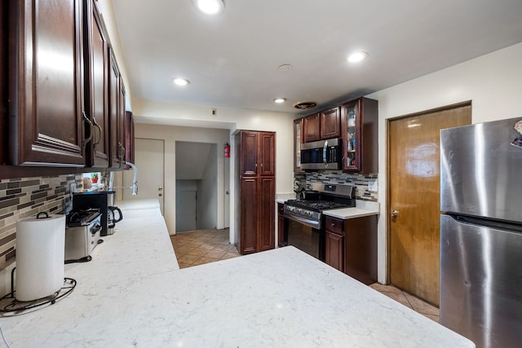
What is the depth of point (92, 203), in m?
1.597
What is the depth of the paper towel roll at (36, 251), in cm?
81.0
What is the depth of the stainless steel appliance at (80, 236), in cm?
121.2
